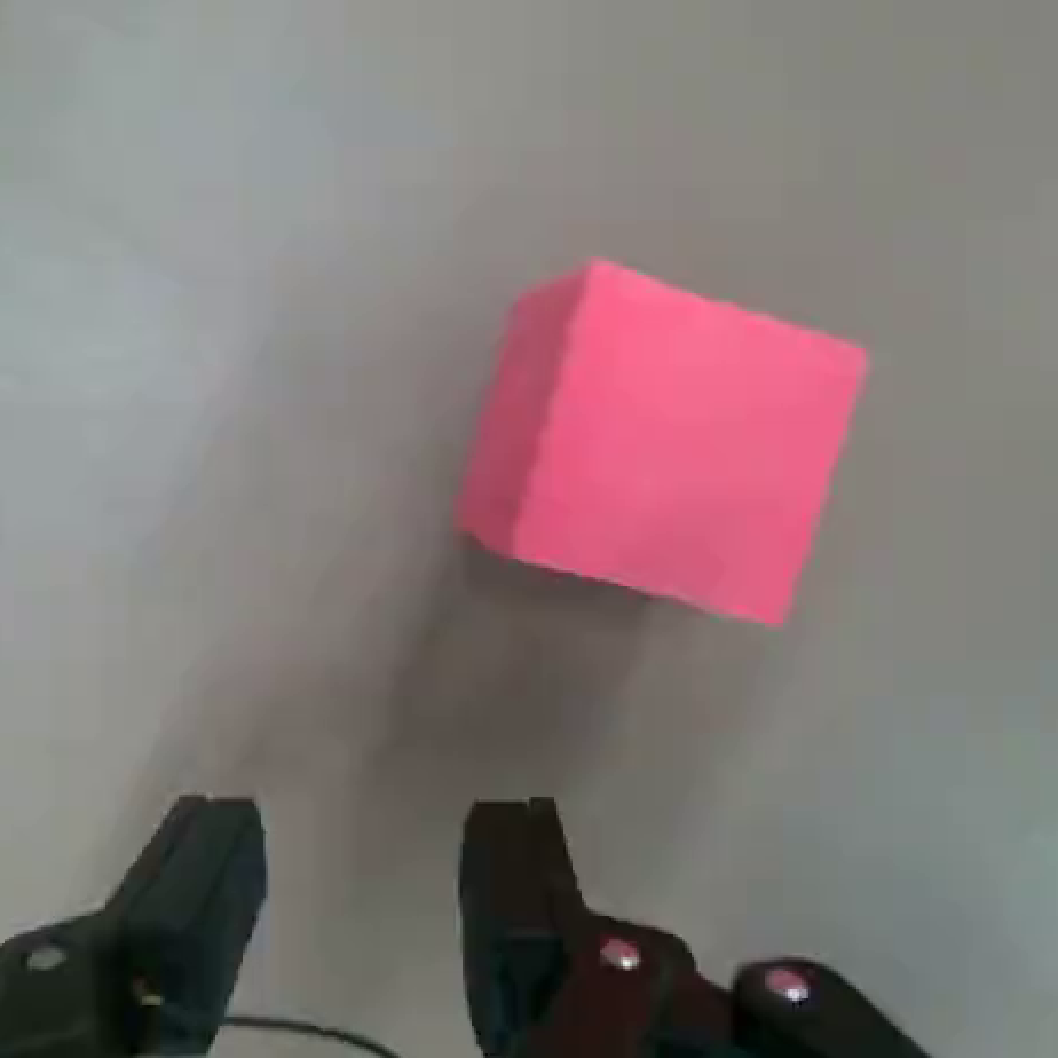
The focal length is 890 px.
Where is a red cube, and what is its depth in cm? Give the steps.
Location: (662, 443)
Edges: (613, 584), (702, 297)
Size in pixels = √((702 − 613)² + (584 − 297)²) = 300 px
True size ≈ 5.8 cm
Depth = focal length × true size / size in pixels = 890 × 5.8 / 300 = 17.2 cm
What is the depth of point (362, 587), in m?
0.232
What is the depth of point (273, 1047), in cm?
25.1
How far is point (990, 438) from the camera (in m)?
0.252
